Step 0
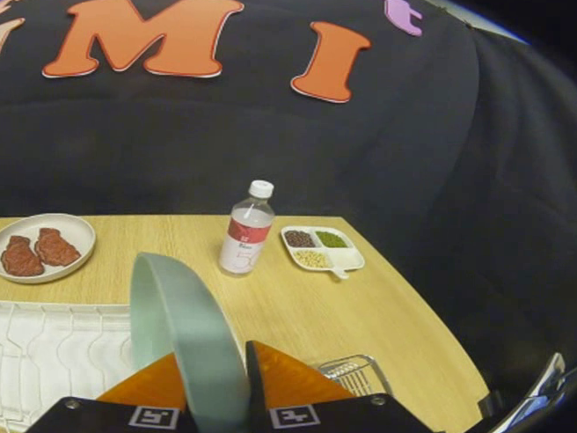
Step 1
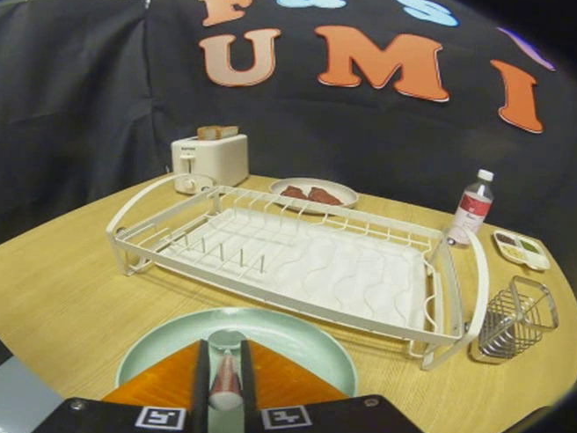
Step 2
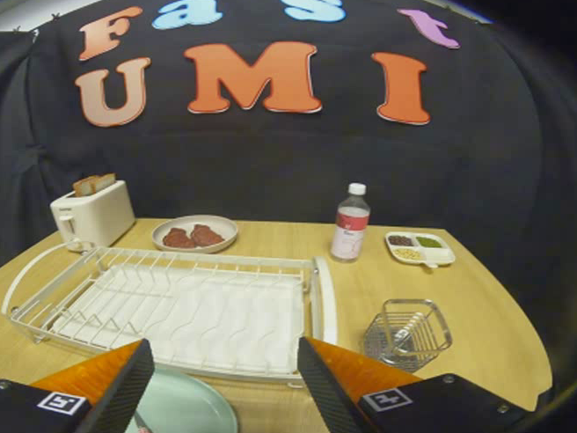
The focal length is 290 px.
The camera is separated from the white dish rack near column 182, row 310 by 394 mm.
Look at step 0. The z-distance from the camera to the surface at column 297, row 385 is 89 mm.
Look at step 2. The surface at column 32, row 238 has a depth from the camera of 824 mm.
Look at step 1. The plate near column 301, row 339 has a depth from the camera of 262 mm.
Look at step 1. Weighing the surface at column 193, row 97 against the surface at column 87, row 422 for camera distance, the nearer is the surface at column 87, row 422.
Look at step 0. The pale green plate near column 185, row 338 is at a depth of 87 mm.
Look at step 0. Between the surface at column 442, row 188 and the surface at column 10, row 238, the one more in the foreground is the surface at column 10, row 238.
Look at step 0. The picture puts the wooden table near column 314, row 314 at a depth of 420 mm.
